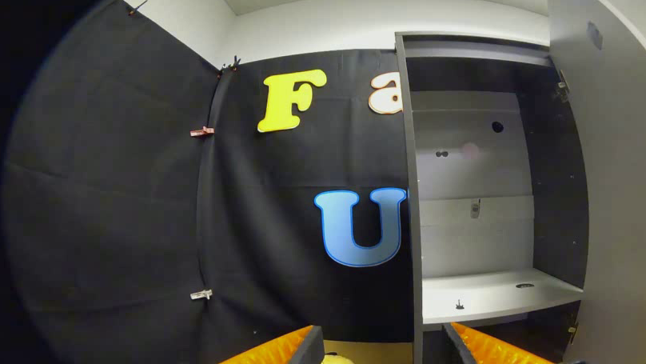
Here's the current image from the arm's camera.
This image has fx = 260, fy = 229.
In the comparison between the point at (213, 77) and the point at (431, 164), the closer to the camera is the point at (431, 164).
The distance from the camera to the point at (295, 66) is 105.9 cm.
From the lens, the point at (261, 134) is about 101.3 cm away.
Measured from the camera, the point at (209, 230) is 94.8 cm away.
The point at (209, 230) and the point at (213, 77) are 81.1 cm apart.
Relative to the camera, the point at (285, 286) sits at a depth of 88.0 cm.
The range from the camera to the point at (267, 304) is 88.7 cm.
